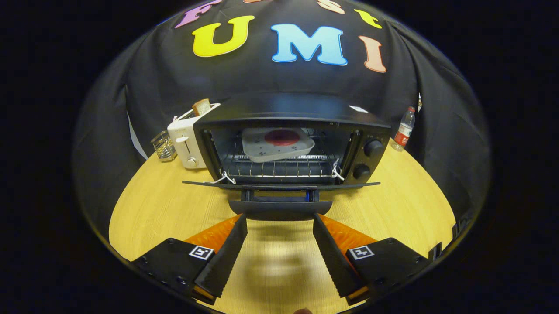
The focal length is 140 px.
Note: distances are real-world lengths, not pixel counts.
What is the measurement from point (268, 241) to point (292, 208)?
0.330 ft

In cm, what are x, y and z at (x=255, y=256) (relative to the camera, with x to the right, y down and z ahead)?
(-4.1, 16.2, 15.4)

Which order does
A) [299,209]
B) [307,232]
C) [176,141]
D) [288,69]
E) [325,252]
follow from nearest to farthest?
[325,252] → [299,209] → [307,232] → [176,141] → [288,69]

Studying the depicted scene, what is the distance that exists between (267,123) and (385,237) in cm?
28.8

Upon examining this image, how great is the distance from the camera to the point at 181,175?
11.28 inches

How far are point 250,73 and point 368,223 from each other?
69.8cm

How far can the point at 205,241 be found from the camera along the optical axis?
0.077m

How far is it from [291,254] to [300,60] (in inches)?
28.29

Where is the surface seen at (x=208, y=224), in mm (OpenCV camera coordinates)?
(-130, 130, 191)

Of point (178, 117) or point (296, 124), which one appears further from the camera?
point (178, 117)

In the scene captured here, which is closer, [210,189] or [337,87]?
[210,189]

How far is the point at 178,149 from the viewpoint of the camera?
0.256 metres

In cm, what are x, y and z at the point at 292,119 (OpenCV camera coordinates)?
(0.9, -4.8, 14.3)

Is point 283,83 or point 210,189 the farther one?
point 283,83

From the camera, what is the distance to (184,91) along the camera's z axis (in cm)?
47.9

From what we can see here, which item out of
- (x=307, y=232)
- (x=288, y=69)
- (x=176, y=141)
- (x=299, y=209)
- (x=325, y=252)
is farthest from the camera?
(x=288, y=69)

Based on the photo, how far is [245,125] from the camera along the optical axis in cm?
14.8

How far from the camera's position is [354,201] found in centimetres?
23.8

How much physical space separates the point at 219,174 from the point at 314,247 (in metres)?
0.195

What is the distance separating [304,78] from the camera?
51.4cm

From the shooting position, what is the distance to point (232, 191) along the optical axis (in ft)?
0.847

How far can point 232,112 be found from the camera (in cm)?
17.0

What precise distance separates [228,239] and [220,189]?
195mm
